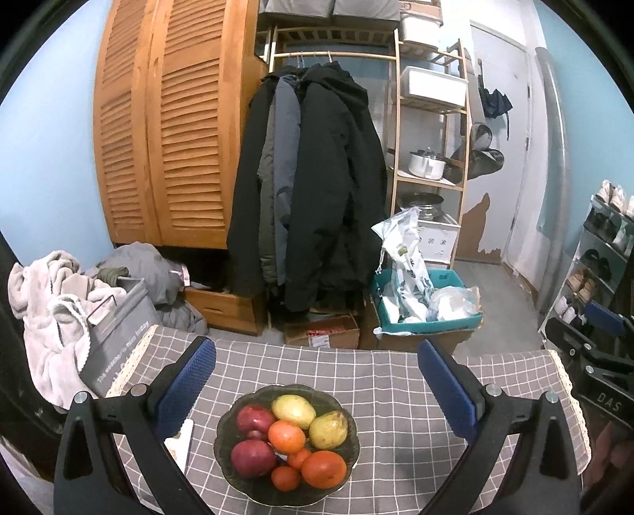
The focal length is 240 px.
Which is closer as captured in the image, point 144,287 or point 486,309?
point 144,287

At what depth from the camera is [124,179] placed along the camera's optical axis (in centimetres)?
71.6

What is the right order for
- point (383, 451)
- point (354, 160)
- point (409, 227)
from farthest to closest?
1. point (409, 227)
2. point (354, 160)
3. point (383, 451)

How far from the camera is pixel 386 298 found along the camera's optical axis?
0.771 meters

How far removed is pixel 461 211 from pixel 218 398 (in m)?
0.991

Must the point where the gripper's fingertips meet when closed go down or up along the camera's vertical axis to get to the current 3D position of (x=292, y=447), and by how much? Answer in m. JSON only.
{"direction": "down", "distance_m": 0.239}

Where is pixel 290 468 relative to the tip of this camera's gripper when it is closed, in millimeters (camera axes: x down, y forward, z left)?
(281, 152, 40)

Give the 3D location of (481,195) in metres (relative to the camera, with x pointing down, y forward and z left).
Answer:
(-0.546, 1.461, -1.251)

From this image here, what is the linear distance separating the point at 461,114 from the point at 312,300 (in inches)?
38.89

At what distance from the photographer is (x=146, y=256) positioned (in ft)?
2.388

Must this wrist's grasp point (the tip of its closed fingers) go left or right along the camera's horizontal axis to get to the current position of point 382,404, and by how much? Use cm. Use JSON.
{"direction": "right", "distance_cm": 12.8}

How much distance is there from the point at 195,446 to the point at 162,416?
42.2 centimetres

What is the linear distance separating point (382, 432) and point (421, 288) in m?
0.466

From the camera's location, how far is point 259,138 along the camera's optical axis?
0.614 metres

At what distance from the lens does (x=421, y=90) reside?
0.596 meters

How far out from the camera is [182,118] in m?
0.597

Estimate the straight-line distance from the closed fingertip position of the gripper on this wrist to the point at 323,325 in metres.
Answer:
0.810

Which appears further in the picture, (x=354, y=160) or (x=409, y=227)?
(x=409, y=227)

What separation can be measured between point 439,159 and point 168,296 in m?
1.142

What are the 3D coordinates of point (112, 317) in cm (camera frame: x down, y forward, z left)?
(11.9, 41.5, 47.9)

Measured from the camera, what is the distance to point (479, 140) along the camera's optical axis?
2.385ft

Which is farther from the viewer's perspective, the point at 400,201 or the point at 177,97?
the point at 400,201

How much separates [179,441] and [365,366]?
414mm

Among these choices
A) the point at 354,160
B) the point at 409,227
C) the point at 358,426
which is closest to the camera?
the point at 358,426

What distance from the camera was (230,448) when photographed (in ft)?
1.029

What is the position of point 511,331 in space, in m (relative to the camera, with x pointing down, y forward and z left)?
(0.370, 1.024, -1.126)

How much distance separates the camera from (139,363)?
437 millimetres
